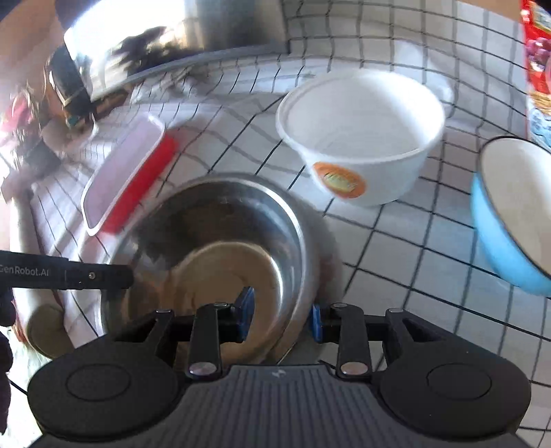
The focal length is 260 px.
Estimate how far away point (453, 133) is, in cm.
26.6
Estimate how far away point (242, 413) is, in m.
0.04
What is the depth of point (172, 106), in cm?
37.2
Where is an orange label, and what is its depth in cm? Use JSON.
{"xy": [340, 180], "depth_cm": 20.9}
